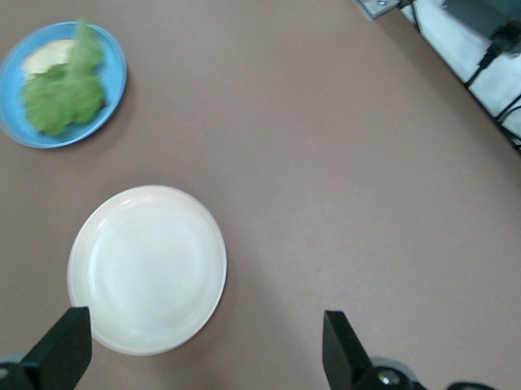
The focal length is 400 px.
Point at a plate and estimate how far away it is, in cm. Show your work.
Location: (148, 259)
Edge pixels: (104, 203), (192, 336)
Apparent size = √((192 - 104)² + (336 - 203)²) = 159 px
Actual size ≈ 19.7 cm
Distance = focal length · actual size / apparent size = 400 · 19.7 / 159 = 49.6 cm
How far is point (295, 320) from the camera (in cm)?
46.0
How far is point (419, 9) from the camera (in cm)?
54.9
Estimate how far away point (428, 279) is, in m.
0.45
